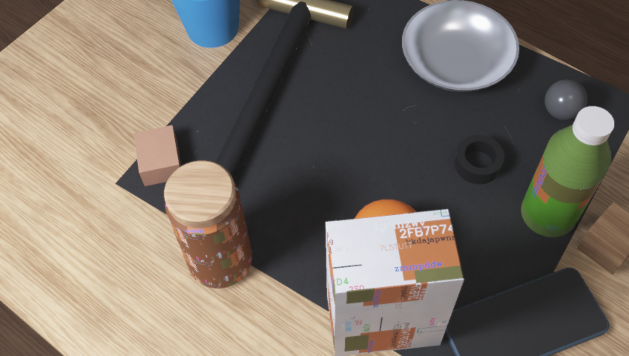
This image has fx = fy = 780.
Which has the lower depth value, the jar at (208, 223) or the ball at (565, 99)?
the jar
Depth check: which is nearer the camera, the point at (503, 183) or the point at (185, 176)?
the point at (185, 176)
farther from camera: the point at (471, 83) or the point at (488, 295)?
the point at (471, 83)
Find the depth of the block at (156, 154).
0.783m
